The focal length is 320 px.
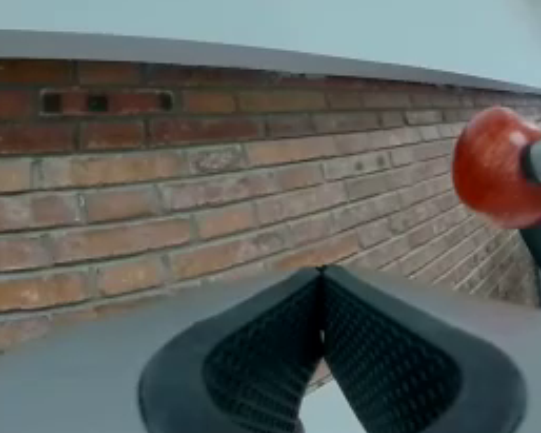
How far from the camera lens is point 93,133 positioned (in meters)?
0.491

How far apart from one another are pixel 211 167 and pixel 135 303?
0.267 m

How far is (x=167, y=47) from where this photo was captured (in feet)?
1.449

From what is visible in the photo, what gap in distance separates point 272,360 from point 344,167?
0.687m

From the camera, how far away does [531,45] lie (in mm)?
1463

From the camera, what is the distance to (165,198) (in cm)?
55.1

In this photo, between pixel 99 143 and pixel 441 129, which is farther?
pixel 441 129

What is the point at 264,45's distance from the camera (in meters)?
0.488

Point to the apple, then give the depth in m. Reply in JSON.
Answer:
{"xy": [502, 167], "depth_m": 0.145}

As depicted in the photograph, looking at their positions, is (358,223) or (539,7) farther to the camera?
(539,7)

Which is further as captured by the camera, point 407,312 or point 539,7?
point 539,7

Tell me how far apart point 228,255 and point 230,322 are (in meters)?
0.521

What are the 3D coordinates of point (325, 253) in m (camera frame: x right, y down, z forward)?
(0.118, 0.083, 0.707)

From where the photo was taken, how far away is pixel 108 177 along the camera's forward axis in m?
0.507

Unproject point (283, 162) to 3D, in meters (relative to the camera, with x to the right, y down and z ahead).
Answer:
(0.025, -0.111, 0.665)

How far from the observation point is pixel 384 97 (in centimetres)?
83.1

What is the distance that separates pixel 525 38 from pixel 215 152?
2.105 metres

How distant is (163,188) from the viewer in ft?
1.805
